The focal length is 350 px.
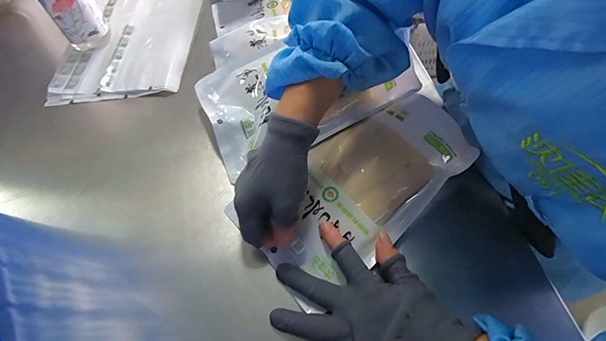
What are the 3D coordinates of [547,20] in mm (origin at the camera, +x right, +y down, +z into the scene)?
(121, -74, 174)

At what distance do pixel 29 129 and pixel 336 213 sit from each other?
75.6cm

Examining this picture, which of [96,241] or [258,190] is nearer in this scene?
[258,190]

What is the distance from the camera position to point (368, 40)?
0.32 metres

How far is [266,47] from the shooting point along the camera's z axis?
48.0 centimetres

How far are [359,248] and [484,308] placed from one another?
151 mm

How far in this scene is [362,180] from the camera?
1.249 feet

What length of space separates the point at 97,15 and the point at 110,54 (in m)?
0.06

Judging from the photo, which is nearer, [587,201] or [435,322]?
[587,201]

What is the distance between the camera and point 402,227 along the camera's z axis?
0.36 meters

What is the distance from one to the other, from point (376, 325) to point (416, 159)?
178 mm

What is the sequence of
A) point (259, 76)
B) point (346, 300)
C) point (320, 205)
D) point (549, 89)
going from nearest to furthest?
point (549, 89)
point (346, 300)
point (320, 205)
point (259, 76)

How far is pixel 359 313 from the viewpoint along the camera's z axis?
0.999 ft

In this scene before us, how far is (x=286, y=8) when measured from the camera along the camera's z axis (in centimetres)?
54.9

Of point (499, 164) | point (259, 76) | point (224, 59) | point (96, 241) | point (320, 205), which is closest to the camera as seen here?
point (499, 164)

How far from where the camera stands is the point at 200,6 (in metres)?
0.60

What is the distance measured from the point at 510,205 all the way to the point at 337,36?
25.7cm

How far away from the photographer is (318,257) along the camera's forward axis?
0.35 metres

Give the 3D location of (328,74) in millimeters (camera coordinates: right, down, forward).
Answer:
(23, -85, 312)

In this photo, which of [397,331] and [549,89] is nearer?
[549,89]

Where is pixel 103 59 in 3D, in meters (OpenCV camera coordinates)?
(-0.312, -0.173, 0.550)

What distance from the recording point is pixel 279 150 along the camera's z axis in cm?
31.4

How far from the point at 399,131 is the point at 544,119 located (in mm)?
190
